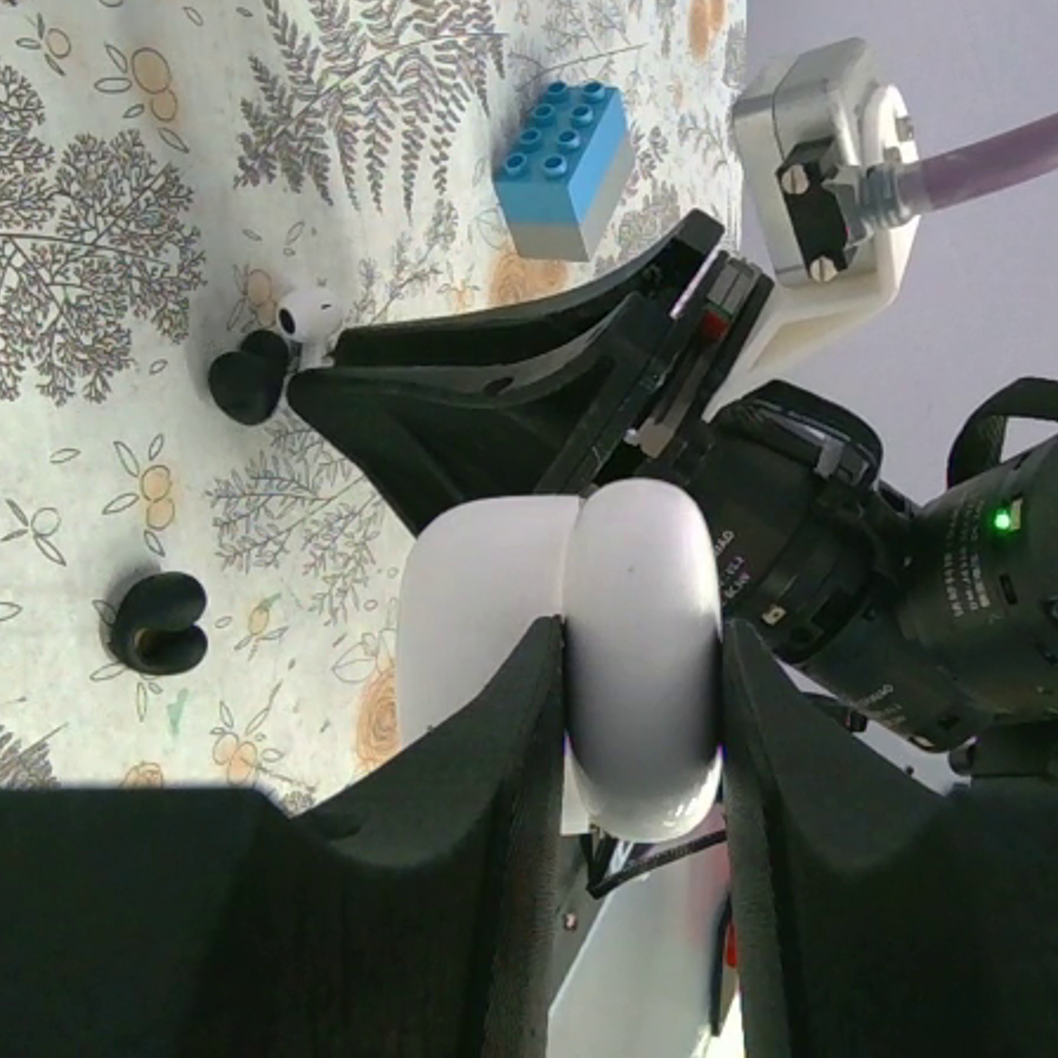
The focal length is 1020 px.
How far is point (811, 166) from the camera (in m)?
0.198
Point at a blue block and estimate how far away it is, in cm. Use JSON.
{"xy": [567, 166], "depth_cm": 38.3}
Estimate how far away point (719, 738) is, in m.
0.142
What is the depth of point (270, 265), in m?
0.277
